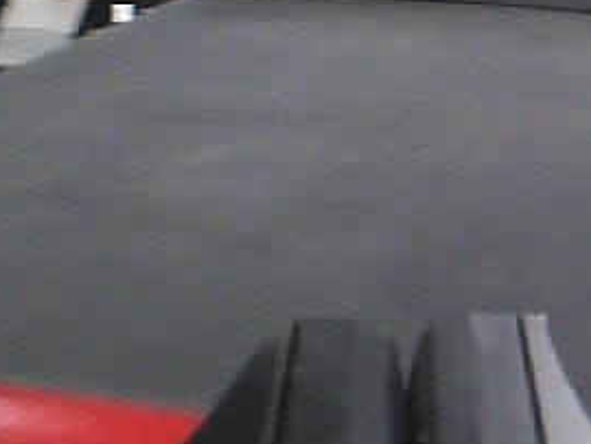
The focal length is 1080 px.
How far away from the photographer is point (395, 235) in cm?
59.5

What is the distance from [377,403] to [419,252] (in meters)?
0.477

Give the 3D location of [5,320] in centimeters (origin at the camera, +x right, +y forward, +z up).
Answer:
(-12.7, 50.3, -4.2)

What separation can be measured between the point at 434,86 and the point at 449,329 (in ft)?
2.596

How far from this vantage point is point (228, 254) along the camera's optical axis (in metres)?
0.568

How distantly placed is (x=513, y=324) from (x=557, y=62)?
88.8cm

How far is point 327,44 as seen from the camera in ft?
3.342

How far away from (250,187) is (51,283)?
0.538ft

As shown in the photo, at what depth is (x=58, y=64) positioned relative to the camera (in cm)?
94.2

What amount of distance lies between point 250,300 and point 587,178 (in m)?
0.273

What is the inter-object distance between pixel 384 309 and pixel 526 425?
0.416 meters

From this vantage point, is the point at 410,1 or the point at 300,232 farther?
the point at 410,1

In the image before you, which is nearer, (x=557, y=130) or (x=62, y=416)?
(x=62, y=416)

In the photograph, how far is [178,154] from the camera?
2.343ft

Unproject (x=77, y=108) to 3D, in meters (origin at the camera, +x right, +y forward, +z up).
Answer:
(-0.160, 0.814, 0.085)

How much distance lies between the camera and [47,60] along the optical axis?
0.961 m

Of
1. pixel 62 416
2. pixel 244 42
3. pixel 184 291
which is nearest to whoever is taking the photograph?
pixel 62 416

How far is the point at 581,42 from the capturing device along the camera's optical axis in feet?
3.396

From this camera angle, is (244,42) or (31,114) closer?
(31,114)

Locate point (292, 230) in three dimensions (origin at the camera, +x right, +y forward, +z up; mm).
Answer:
(-1, 597, -5)

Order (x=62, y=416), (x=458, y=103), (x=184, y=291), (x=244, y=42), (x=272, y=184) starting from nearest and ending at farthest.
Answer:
(x=62, y=416) < (x=184, y=291) < (x=272, y=184) < (x=458, y=103) < (x=244, y=42)

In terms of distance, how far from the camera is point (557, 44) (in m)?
1.024

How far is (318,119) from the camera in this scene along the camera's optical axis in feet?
2.633
